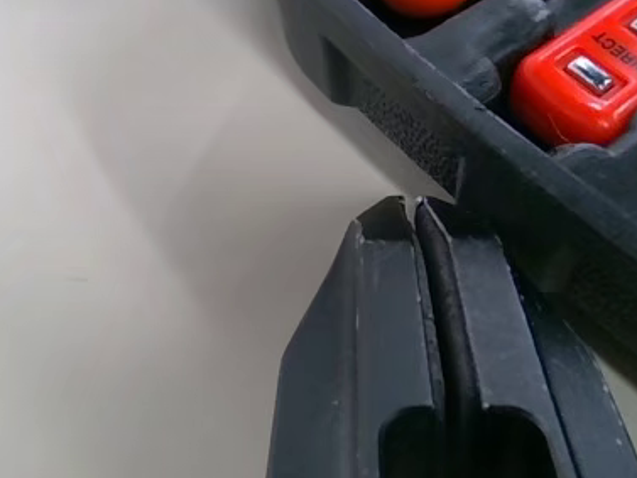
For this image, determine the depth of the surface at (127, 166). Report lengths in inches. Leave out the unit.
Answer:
4.6
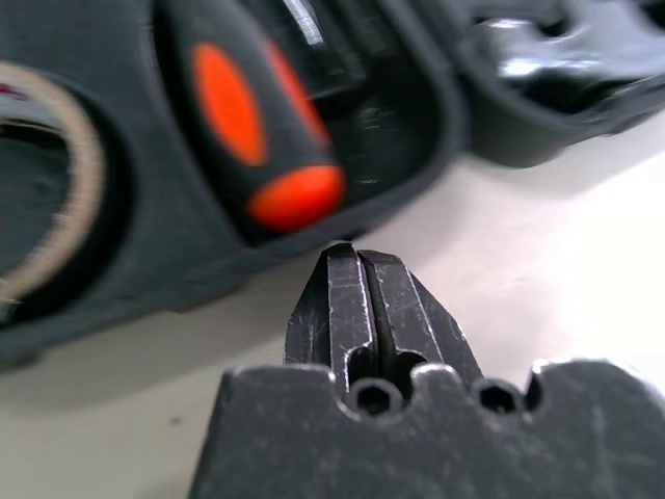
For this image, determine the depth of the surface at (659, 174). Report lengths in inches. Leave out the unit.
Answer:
5.2
